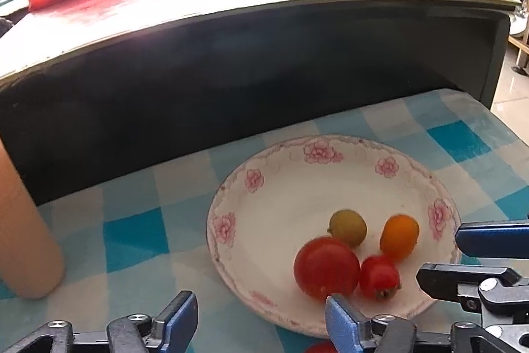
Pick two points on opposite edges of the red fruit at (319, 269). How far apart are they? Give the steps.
Real size ≈ 4.1 cm
Opposite edges: (294, 276), (358, 260)
Size in the image = sqrt((358 - 294)^2 + (276 - 260)^2) = 66 px
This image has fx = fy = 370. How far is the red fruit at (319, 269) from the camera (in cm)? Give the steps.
Distance = focal length * real size / size in the image = 370 * 4.1 / 66 = 23.0 cm
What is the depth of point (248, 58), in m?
0.30
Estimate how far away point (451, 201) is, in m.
0.26
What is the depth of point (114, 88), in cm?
27.9
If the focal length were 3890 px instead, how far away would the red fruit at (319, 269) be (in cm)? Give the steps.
Distance = focal length * real size / size in the image = 3890 * 4.1 / 66 = 241.7 cm
